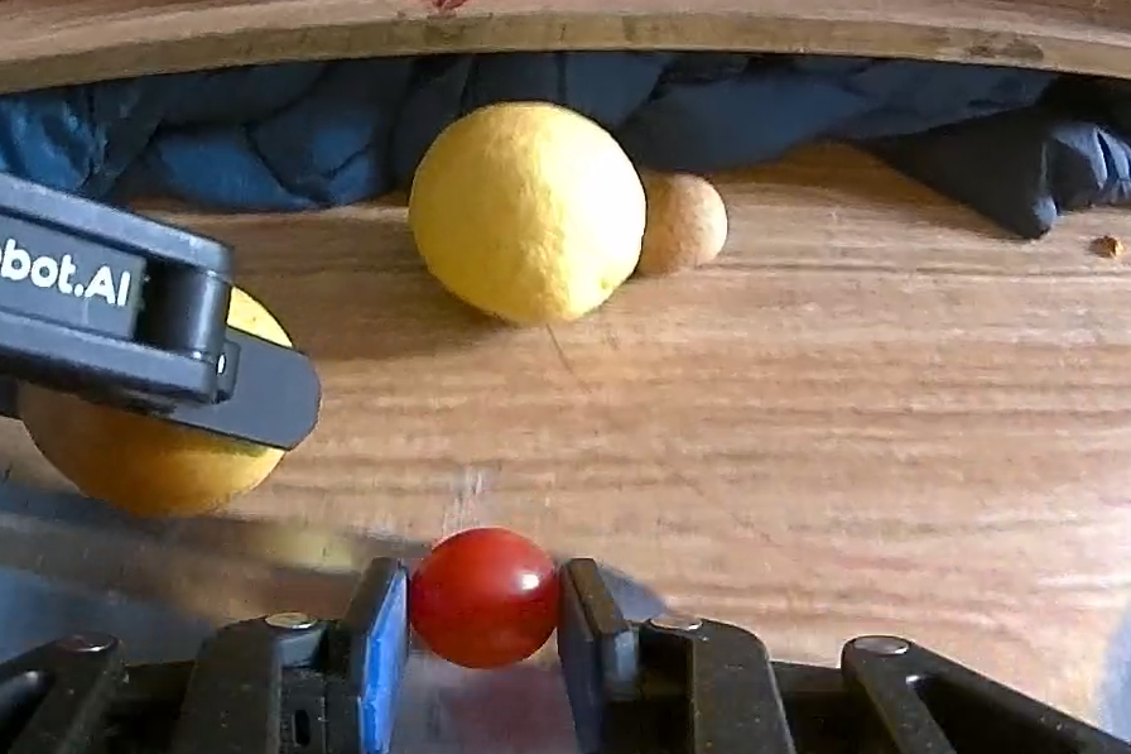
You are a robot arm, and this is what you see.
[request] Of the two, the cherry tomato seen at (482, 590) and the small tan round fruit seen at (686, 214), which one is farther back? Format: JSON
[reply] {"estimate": "small tan round fruit"}
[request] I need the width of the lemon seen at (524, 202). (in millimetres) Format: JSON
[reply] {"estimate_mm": 59}
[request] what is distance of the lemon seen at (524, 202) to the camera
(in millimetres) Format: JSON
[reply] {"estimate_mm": 213}
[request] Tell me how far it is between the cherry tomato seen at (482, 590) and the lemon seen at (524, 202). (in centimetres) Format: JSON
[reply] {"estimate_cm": 10.7}
